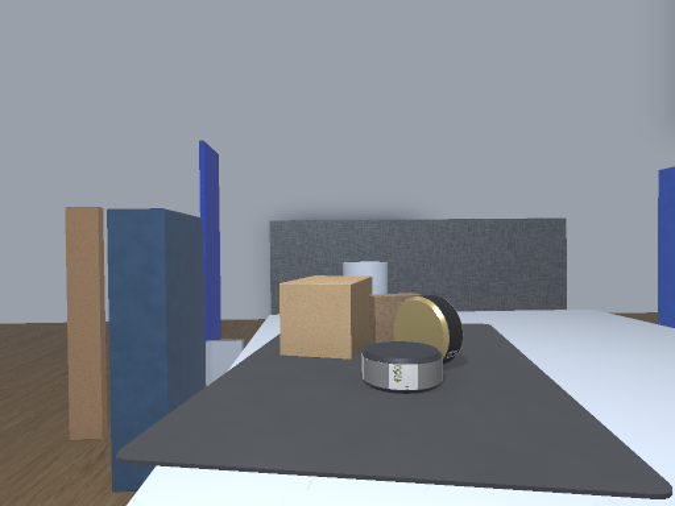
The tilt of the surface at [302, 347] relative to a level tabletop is 90°.
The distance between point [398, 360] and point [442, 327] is 8.6 centimeters.
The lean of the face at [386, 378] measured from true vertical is 0°.
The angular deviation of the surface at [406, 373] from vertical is 0°.
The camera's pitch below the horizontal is 1°.
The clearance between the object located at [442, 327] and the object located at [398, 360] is 0.9 centimeters.
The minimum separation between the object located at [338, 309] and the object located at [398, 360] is 6.3 centimeters.
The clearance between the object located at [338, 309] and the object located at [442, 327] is 5.3 centimeters.
